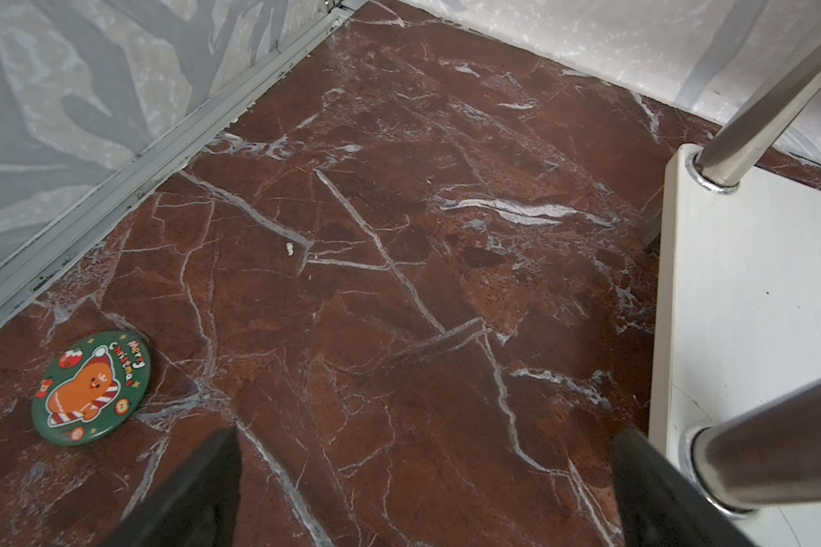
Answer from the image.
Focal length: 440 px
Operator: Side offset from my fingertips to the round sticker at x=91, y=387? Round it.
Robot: Approximately 16 cm left.
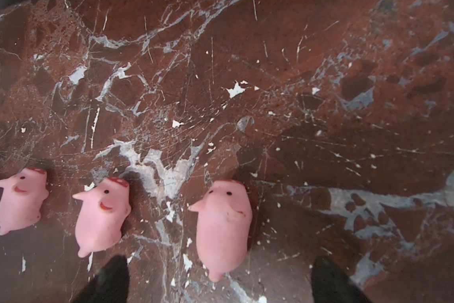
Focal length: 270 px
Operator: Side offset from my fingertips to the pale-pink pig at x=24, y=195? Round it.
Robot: Approximately 15 cm left.
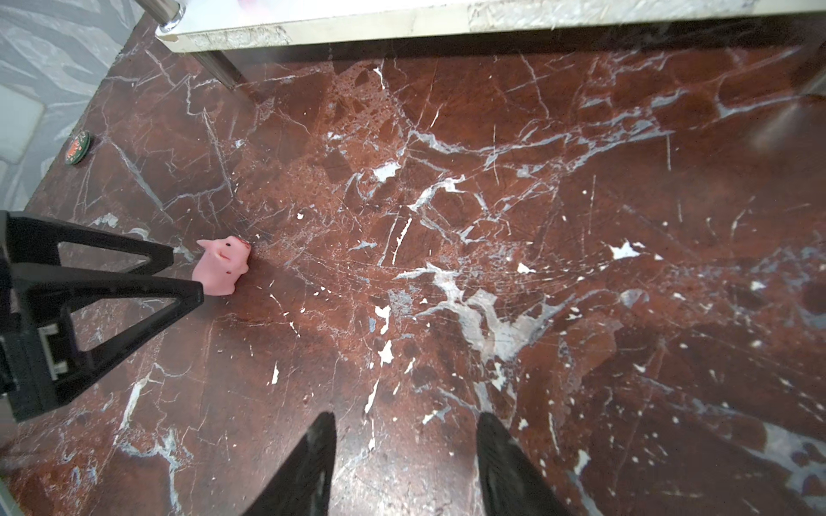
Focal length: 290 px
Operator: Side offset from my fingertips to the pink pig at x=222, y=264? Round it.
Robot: Approximately 13 cm left.
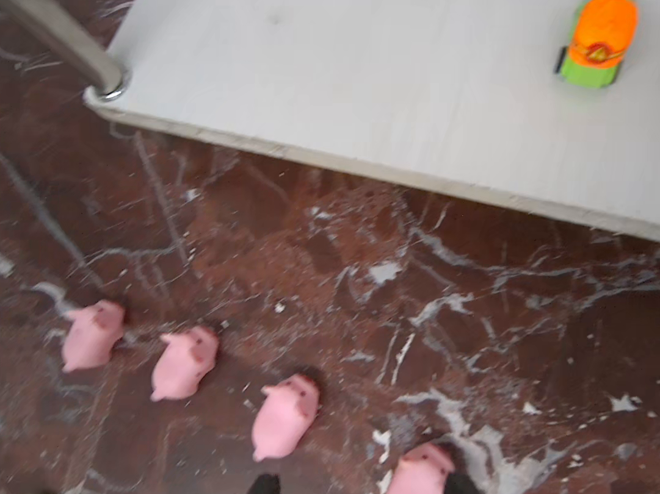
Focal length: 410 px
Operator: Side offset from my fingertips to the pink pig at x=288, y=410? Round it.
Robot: Approximately 4 cm left.
